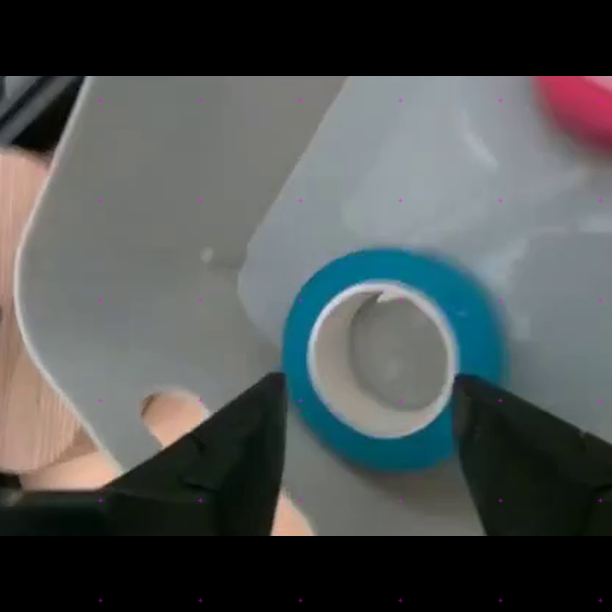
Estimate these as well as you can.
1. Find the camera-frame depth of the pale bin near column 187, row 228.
Around 5.8 inches.
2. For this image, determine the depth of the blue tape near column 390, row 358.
5.7 inches.
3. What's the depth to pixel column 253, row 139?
It's roughly 5.8 inches from the lens.
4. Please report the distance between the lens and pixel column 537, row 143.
It's about 5.0 inches away.
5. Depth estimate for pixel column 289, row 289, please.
Close to 6.5 inches.
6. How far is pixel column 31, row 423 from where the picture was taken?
Pixel column 31, row 423 sits about 7.7 inches away.
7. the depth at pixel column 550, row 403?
5.2 inches from the camera.
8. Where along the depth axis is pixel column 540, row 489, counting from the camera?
It's roughly 2.7 inches from the lens.
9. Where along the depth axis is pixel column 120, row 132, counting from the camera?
It's roughly 4.5 inches from the lens.
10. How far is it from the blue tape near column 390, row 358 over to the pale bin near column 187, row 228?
It comes to 2.9 inches.
